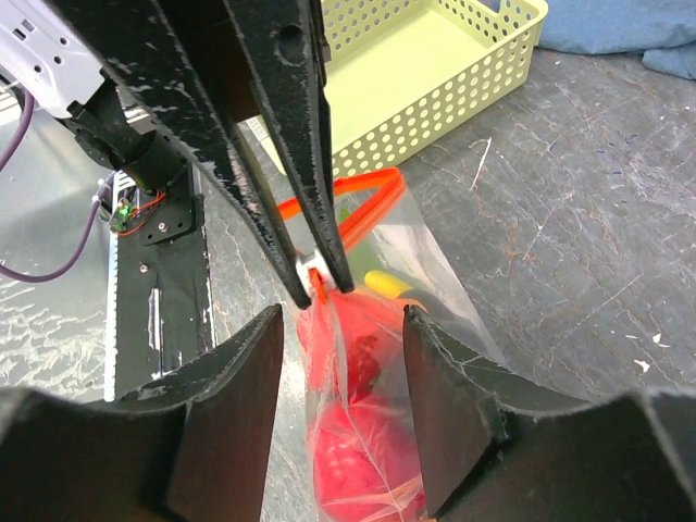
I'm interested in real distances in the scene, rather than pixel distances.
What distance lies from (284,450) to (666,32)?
1.739 feet

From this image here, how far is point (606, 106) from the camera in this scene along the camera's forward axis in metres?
0.425

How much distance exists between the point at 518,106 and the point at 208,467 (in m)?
0.480

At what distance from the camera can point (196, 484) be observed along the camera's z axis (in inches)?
2.59

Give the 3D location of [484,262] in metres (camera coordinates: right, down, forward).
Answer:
(0.125, 0.000, 0.389)

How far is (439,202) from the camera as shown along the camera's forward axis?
427 millimetres

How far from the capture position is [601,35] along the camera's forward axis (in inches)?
17.52

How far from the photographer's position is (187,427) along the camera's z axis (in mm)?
60

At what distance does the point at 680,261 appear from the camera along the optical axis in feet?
1.137

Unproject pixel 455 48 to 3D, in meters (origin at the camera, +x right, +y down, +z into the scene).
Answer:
(0.129, -0.257, 0.507)

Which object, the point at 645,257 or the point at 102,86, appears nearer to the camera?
the point at 645,257

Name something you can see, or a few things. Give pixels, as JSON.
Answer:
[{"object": "bag", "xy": [364, 436]}]

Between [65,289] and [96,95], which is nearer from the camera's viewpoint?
[96,95]

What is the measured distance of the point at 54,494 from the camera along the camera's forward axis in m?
0.039

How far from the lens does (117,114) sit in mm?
420

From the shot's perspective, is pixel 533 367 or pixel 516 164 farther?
pixel 516 164

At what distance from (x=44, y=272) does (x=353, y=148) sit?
42.8 cm

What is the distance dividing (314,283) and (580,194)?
1.154ft
